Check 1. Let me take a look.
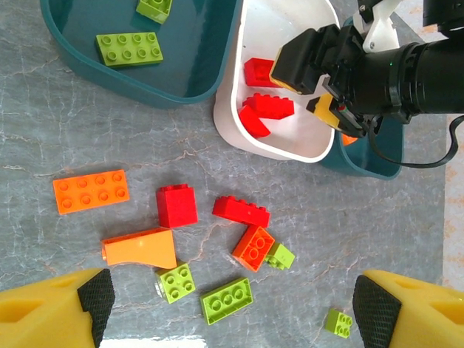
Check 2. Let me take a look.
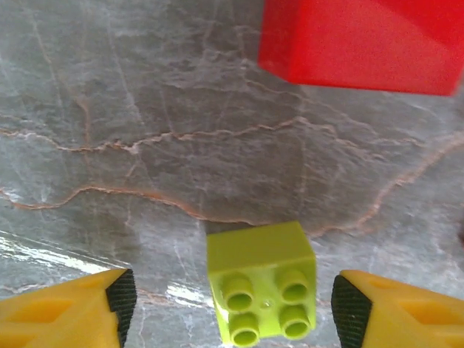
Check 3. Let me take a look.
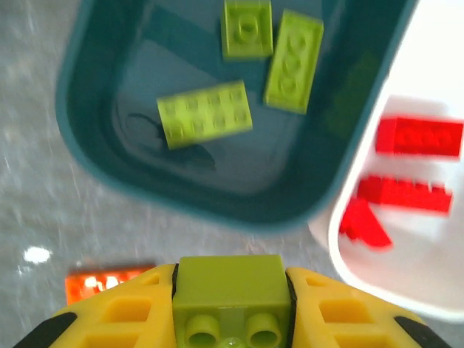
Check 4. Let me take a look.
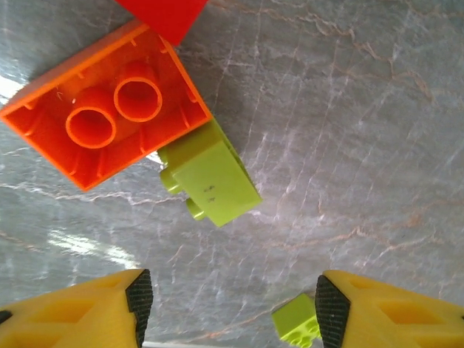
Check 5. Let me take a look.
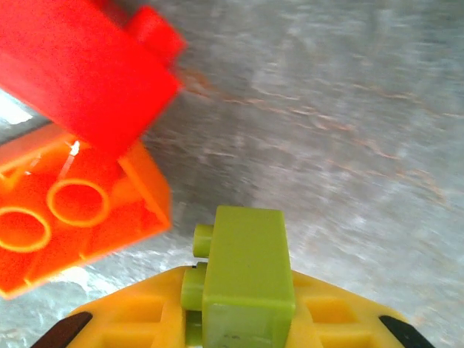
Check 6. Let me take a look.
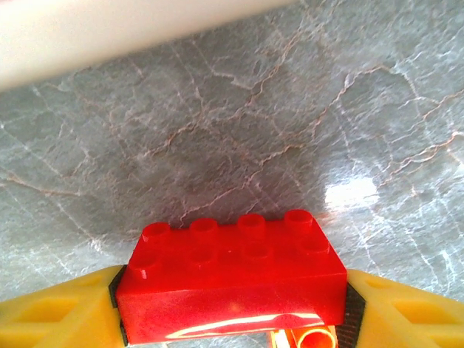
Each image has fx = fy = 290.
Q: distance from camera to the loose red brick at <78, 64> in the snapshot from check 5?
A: ~4.5 centimeters
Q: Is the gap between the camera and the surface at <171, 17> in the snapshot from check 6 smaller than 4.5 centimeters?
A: No
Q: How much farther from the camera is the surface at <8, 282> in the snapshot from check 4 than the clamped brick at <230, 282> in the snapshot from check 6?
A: 5.6 centimeters
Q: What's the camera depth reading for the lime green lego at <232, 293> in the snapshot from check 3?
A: ~7.4 centimeters
